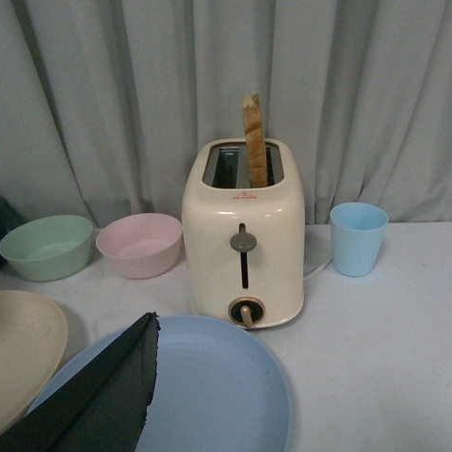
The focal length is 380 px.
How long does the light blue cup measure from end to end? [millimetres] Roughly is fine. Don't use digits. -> one hundred three millimetres
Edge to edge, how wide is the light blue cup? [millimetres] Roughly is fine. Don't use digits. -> sixty-six millimetres
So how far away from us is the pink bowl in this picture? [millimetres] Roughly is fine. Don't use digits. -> five hundred eighty-two millimetres
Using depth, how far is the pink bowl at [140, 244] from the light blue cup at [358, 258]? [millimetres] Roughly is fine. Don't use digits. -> three hundred twenty-eight millimetres
